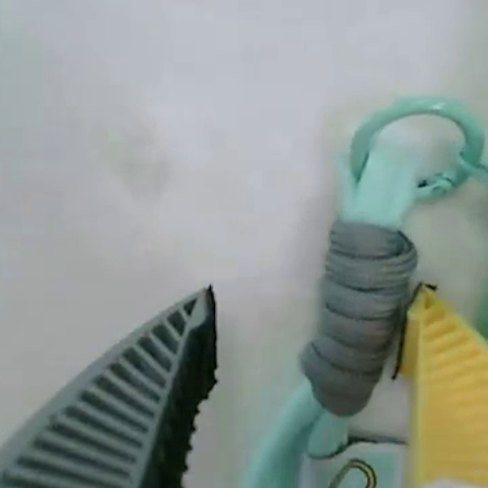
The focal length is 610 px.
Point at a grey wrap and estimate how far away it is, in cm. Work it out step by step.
Location: (371, 261)
Endpoints: (322, 312), (394, 329)
Size in pixels = sqrt((394 - 322)^2 + (329 - 312)^2) = 74 px
Actual size ≈ 1.4 cm
Distance from the camera = focal length * actual size / size in pixels = 610 * 1.4 / 74 = 11.5 cm
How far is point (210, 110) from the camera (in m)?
0.131
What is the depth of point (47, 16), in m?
0.138
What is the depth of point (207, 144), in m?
0.133
